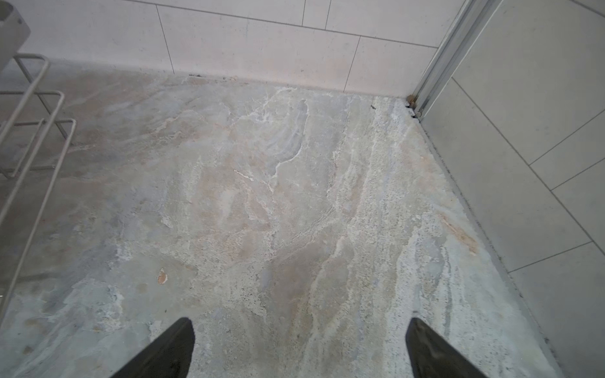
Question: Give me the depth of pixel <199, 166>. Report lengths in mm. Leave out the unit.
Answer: 255

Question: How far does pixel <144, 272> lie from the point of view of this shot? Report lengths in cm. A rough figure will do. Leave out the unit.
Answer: 18

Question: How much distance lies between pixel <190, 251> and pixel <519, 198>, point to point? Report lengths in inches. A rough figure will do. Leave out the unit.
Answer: 16

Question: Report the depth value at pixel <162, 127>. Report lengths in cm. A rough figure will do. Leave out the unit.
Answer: 28

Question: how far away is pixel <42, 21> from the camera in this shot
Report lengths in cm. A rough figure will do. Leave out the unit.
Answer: 32

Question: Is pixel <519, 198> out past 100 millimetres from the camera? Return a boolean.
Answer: True

